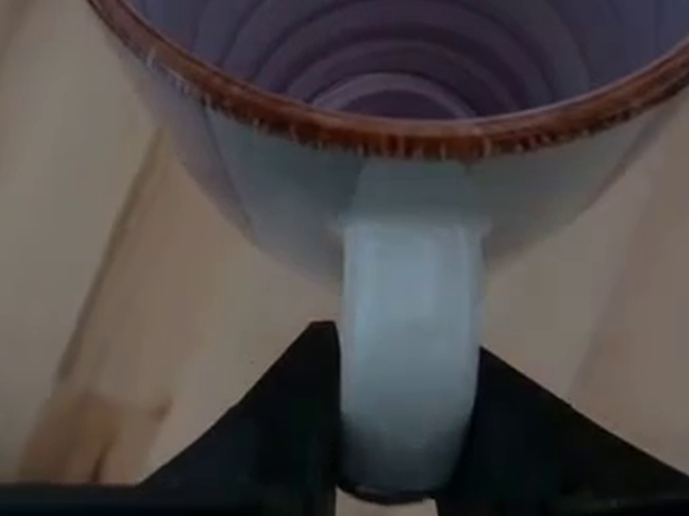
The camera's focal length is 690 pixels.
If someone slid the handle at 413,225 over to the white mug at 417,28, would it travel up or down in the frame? Up.
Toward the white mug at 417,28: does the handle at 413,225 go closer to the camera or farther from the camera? Farther.
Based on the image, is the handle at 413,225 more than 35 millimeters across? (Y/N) N.
